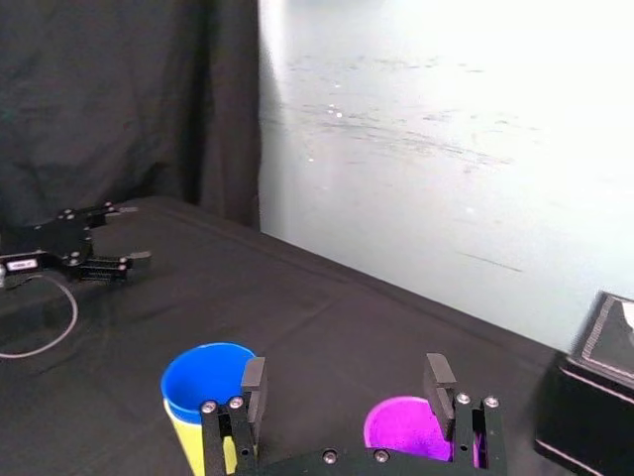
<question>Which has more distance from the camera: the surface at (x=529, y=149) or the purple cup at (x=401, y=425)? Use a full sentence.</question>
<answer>Of the purple cup at (x=401, y=425) and the surface at (x=529, y=149), the more distant from the viewpoint is the surface at (x=529, y=149).</answer>
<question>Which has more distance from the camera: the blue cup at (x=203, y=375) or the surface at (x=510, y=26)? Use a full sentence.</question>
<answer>Of the surface at (x=510, y=26) and the blue cup at (x=203, y=375), the more distant from the viewpoint is the surface at (x=510, y=26).</answer>
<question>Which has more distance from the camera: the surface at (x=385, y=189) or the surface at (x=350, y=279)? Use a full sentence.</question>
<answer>Of the surface at (x=350, y=279) and the surface at (x=385, y=189), the more distant from the viewpoint is the surface at (x=385, y=189).</answer>
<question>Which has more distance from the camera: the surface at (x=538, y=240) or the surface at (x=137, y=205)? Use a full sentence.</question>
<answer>Of the surface at (x=137, y=205) and the surface at (x=538, y=240), the more distant from the viewpoint is the surface at (x=137, y=205).</answer>
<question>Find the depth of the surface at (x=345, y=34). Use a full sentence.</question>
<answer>The estimated depth of the surface at (x=345, y=34) from the camera is 77.1 centimeters.</answer>
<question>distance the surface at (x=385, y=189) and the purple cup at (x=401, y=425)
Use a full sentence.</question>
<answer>The actual distance between the surface at (x=385, y=189) and the purple cup at (x=401, y=425) is close to 60.8 centimeters.</answer>
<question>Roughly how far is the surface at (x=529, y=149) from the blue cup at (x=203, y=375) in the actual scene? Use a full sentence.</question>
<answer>The distance separating the surface at (x=529, y=149) and the blue cup at (x=203, y=375) is roughly 58.3 centimeters.</answer>
